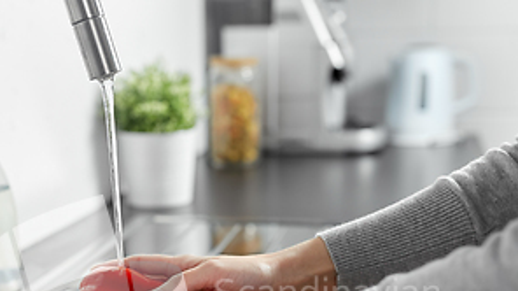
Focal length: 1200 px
<question>Depth of point 41,25 from the viewer (m)? Digits only.</question>
<answer>1.36</answer>
<question>Depth of the glass jar from the viewer (m)? Digits only.</question>
<answer>1.87</answer>
<question>Depth of point 13,269 from the viewer (m)? Digits only.</question>
<answer>1.08</answer>
